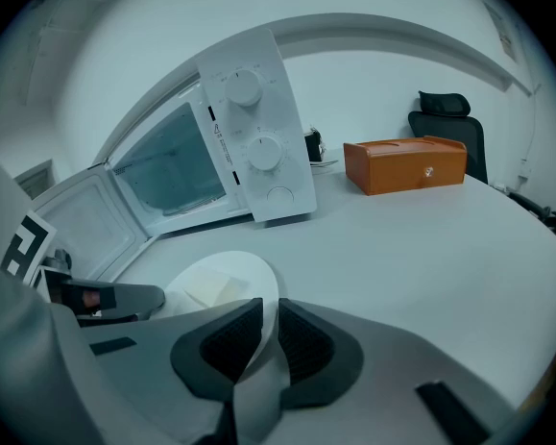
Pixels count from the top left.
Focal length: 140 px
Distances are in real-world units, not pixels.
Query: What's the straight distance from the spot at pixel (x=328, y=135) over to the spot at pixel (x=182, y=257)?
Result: approximately 92.3 cm
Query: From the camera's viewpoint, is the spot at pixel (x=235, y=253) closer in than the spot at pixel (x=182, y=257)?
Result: yes
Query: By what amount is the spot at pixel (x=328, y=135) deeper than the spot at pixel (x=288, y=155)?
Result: approximately 60.4 cm
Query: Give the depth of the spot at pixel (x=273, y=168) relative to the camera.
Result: approximately 17.4 cm
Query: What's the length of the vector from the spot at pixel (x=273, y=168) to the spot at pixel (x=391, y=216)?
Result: approximately 17.5 cm
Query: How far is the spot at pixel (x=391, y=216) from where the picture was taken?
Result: approximately 17.7 cm
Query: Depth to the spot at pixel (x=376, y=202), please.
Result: approximately 21.5 cm
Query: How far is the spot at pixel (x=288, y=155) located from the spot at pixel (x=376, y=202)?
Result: approximately 16.5 cm
